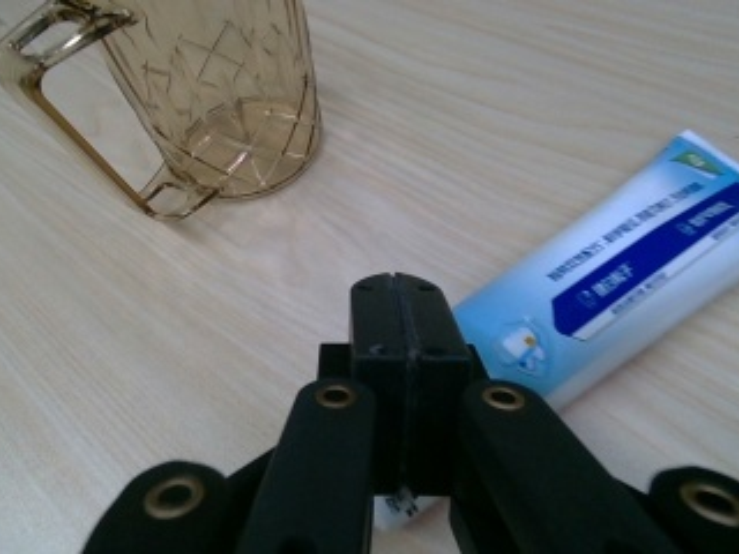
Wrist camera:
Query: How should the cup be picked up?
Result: Gently, by its handle
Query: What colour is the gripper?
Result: Black
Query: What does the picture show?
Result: A closed black gripper is over a pale wood-grain surface with a blue and white tube and a transparent amber cup with a handle.
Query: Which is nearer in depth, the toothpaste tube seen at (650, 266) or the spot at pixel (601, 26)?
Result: the toothpaste tube seen at (650, 266)
